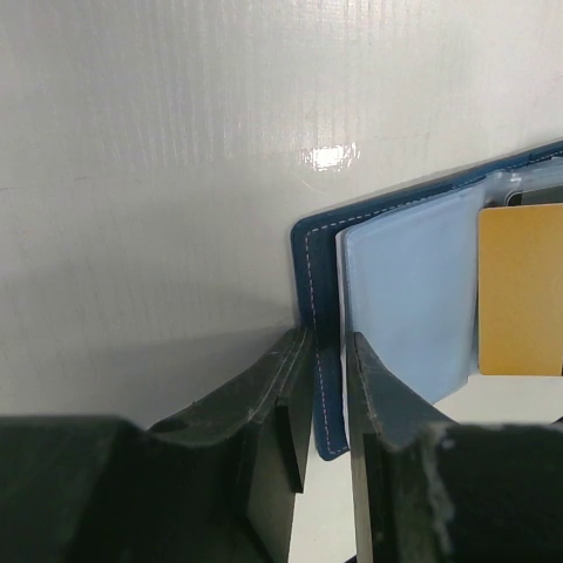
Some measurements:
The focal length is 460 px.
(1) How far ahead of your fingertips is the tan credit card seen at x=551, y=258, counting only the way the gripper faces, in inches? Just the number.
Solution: 1.5
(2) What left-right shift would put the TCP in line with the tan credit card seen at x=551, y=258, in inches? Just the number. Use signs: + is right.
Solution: 3.3
